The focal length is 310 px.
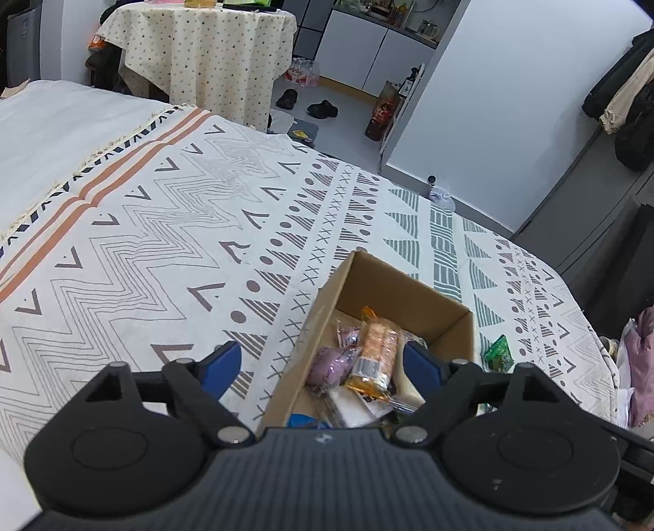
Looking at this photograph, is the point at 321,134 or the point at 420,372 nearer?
the point at 420,372

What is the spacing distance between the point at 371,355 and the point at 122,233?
0.350m

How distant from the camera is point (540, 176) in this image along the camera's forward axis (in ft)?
4.253

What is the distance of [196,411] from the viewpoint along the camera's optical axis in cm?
6.6

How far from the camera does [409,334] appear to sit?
34.4 centimetres

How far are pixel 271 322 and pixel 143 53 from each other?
0.743 metres

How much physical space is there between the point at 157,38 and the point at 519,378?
2.882 ft

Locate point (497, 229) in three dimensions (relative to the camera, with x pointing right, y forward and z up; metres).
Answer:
(1.046, 1.595, 0.259)

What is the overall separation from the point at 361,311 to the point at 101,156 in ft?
1.718

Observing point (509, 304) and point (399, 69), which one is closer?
point (509, 304)

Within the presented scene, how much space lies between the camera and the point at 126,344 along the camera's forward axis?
0.852ft

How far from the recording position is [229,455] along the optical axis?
51 mm

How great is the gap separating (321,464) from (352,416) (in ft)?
0.743

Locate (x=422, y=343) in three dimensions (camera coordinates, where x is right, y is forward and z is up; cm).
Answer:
(12.1, 34.8, -8.6)

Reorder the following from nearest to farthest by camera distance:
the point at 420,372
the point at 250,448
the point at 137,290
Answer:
1. the point at 250,448
2. the point at 420,372
3. the point at 137,290

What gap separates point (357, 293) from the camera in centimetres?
34.3

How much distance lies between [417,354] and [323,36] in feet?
8.975

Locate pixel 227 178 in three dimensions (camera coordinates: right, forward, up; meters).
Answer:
(-0.162, 0.485, 0.161)

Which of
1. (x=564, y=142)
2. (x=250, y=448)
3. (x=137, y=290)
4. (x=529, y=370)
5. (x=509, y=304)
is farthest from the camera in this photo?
(x=564, y=142)

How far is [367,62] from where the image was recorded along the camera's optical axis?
6.836 feet

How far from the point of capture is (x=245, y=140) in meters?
0.574

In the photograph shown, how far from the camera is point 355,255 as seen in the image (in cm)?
31.2

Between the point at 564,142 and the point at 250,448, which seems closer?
the point at 250,448
